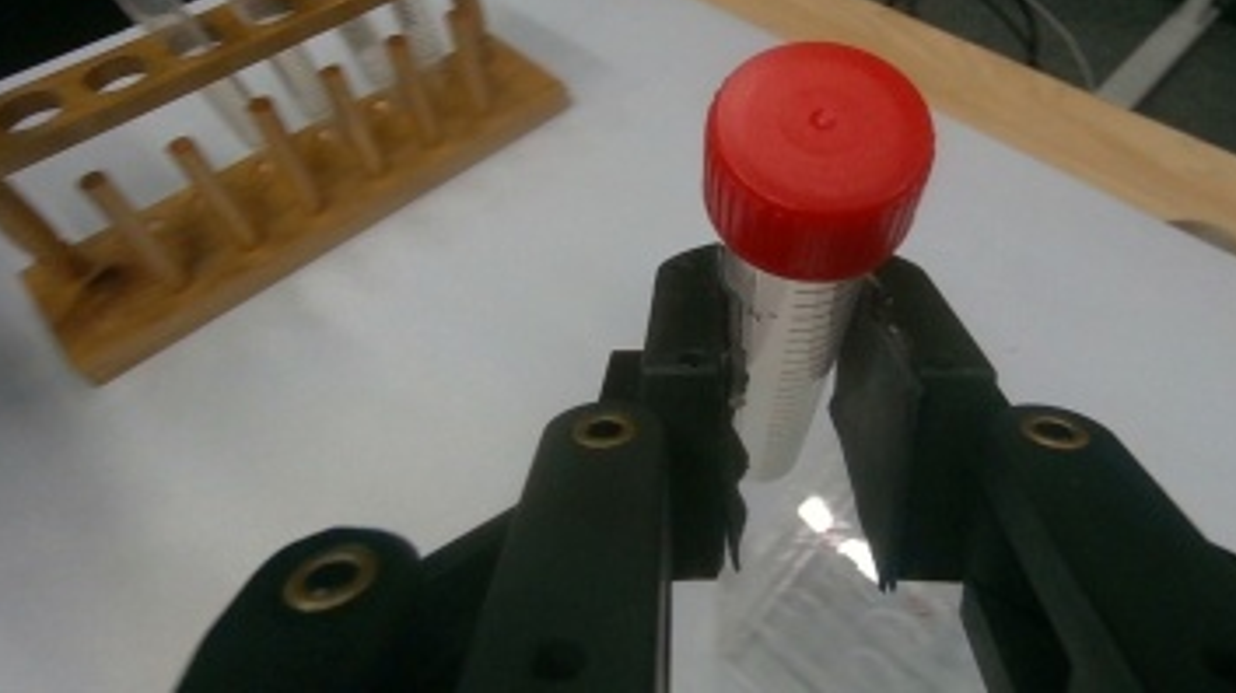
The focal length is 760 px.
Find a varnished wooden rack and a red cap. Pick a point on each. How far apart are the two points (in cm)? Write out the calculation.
Varnished wooden rack: pixel (131, 285), depth ≈ 30.9 cm
Red cap: pixel (821, 124), depth ≈ 6.1 cm
Gap in the image plane ≈ 24.6 cm
Depth gap = 30.9 − 6.1 = 24.8 cm
Distance = √(gap in the image plane² + depth gap²) = √(24.6² + 24.8²) = 34.9 cm
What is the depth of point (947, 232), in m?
0.346
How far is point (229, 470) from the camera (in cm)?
27.5
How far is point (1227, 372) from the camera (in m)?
0.298
